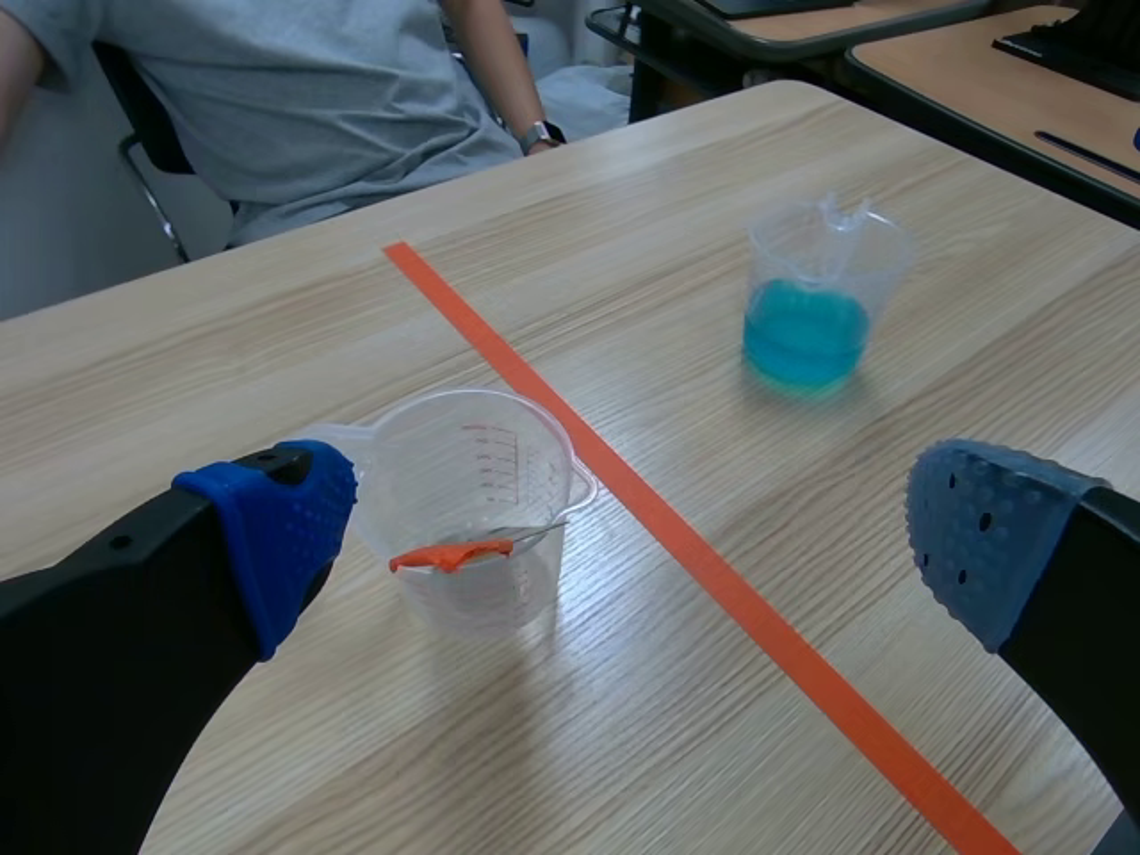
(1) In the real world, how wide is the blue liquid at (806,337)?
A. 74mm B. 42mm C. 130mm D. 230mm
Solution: A. 74mm
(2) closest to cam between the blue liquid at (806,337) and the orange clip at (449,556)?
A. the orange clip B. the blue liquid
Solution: A. the orange clip
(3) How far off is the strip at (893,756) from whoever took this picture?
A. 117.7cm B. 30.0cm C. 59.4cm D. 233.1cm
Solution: B. 30.0cm
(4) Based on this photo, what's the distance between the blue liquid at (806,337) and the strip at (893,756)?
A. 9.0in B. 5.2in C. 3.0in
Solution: A. 9.0in
